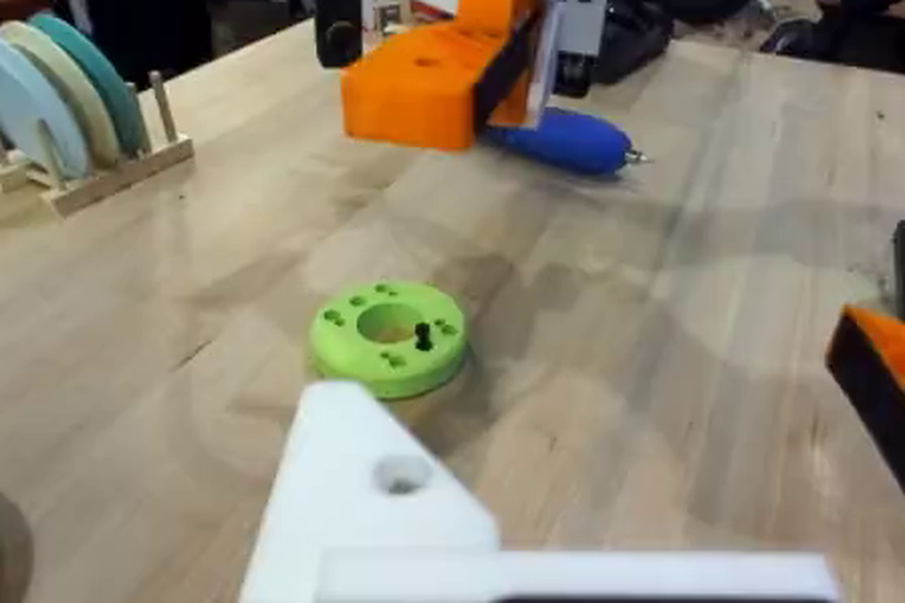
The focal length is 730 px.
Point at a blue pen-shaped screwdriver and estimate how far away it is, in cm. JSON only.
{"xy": [561, 140], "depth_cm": 60.2}
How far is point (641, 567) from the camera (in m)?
0.10
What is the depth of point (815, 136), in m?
0.70
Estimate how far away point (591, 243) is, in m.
0.54
